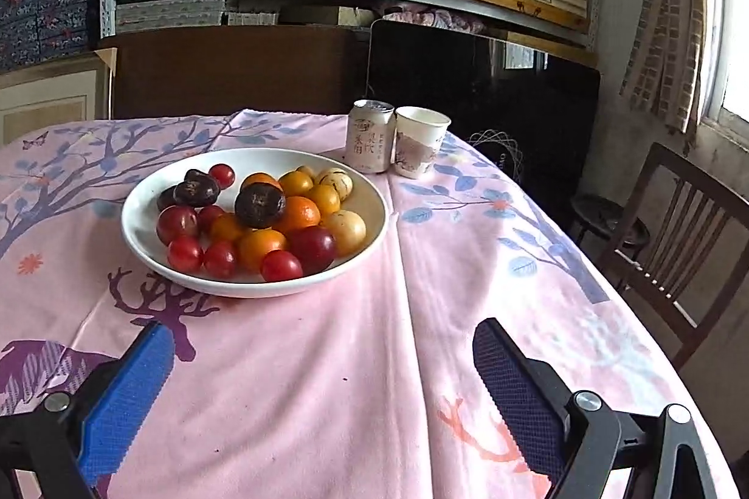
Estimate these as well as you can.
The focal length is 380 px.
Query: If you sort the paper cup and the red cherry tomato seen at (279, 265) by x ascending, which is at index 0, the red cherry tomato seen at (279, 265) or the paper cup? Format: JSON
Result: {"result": "the red cherry tomato"}
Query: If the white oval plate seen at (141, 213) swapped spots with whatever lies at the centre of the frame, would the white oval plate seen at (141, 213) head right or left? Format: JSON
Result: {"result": "right"}
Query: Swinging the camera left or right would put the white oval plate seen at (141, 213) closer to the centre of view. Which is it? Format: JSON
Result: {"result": "left"}
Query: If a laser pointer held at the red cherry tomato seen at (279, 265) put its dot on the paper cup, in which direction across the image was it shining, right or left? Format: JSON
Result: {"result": "right"}
